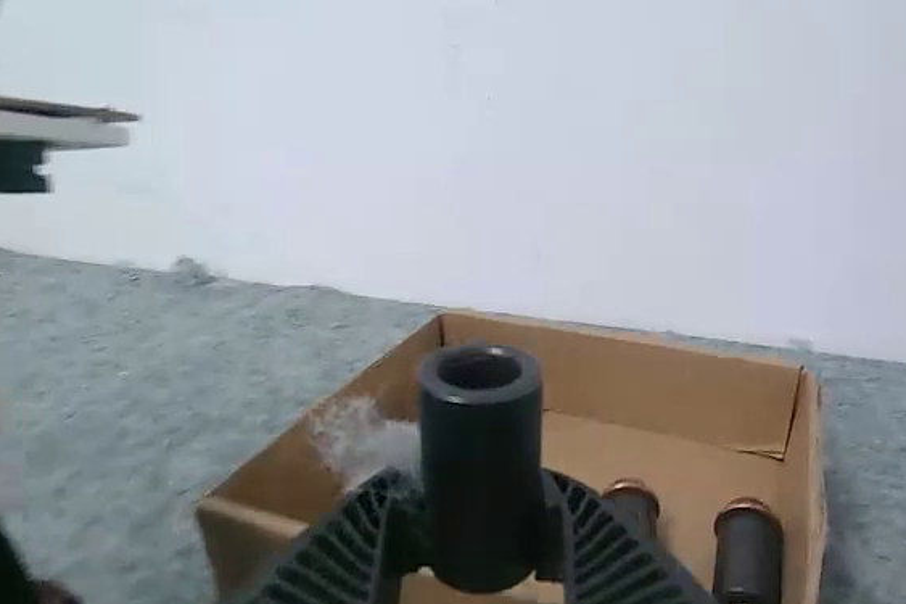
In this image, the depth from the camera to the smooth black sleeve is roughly 10cm.
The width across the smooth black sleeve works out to 2cm.
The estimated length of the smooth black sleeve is 4cm.
